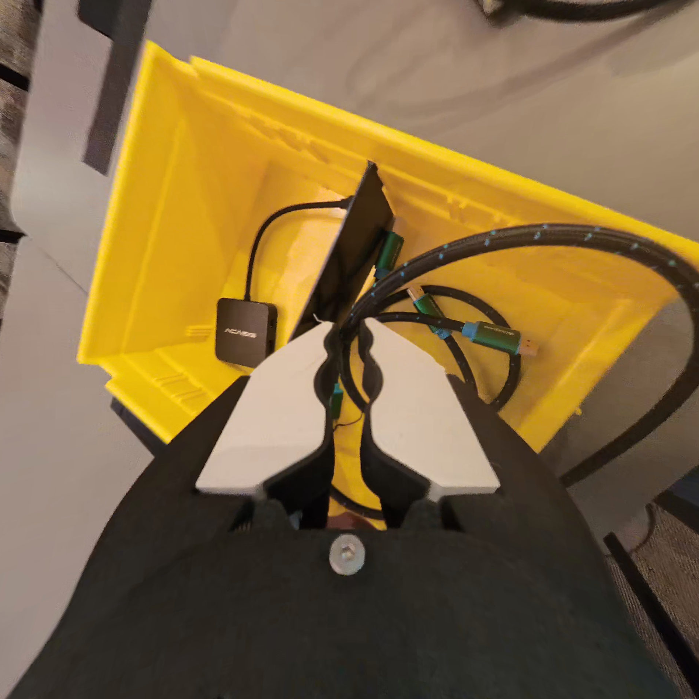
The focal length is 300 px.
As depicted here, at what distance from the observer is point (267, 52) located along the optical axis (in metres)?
0.25

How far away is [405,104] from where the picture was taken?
21.4cm

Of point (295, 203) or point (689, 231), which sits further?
point (295, 203)

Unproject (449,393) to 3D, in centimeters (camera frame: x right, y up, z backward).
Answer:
(2.9, -1.3, -8.7)

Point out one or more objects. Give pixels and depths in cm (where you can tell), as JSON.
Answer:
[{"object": "black divider", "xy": [352, 255], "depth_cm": 18.4}, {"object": "small black adapter box", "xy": [244, 331], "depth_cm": 27.2}, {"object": "black braided hdmi cable", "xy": [570, 233]}, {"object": "yellow bin", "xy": [160, 209], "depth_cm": 20.9}]

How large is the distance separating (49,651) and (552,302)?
241 mm

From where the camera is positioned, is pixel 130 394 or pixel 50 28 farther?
pixel 50 28

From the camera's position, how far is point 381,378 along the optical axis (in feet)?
0.30

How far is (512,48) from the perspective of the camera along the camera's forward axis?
0.614ft

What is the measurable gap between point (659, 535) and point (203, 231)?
3.891 ft

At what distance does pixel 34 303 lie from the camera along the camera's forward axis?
1.422ft

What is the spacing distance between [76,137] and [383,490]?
0.52m

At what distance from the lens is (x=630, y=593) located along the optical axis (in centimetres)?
78.1

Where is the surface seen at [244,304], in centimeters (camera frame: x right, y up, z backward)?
(-9.5, 4.1, -26.8)

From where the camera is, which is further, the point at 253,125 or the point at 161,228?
the point at 161,228

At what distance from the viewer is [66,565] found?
482mm

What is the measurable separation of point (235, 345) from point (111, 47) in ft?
1.16

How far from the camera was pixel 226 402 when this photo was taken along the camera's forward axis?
3.30 inches
